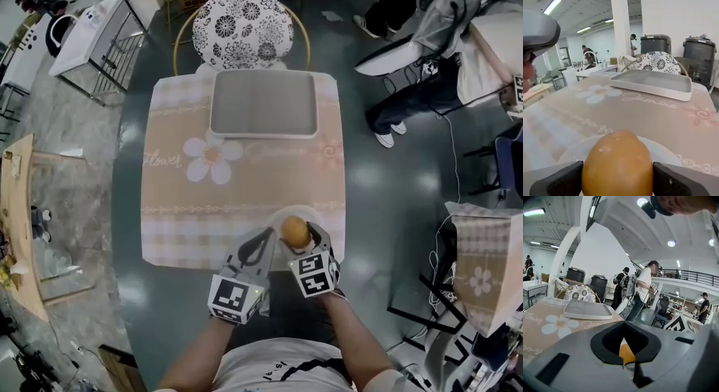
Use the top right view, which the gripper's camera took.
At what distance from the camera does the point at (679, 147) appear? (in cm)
13.5cm

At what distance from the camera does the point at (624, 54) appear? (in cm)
136.9cm

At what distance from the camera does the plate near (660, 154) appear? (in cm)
11.5cm

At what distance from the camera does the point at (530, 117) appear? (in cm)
23.5cm

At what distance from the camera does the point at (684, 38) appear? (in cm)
183.1cm

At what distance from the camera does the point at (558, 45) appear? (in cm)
431.3cm

